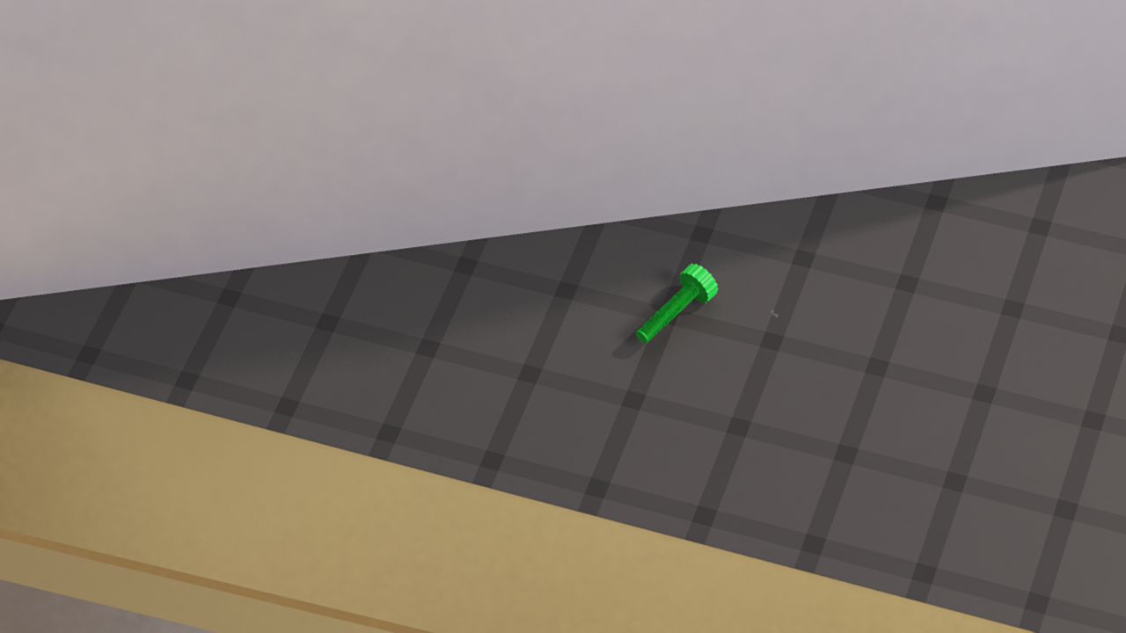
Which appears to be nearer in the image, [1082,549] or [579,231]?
[1082,549]

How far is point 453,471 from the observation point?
959 mm

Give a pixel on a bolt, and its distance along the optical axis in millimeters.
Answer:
[690,290], 985 millimeters

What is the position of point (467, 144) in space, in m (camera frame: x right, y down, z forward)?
(-0.029, -0.052, 0.974)

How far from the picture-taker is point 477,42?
0.94 m

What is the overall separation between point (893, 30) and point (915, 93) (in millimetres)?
31

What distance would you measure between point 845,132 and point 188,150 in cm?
20.2

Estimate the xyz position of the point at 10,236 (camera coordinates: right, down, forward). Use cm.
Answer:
(-17.0, -2.5, 98.4)

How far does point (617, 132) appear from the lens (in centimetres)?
97.8

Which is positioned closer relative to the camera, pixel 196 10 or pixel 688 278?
pixel 196 10

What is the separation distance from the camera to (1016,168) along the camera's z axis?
1015 millimetres

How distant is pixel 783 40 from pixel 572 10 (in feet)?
0.22

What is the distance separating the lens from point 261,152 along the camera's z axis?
96.6 centimetres

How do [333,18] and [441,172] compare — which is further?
[441,172]

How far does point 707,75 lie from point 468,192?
86 millimetres

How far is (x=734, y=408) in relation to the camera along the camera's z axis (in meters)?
0.97

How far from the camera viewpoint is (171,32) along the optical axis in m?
0.92

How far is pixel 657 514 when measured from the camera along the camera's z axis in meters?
0.94
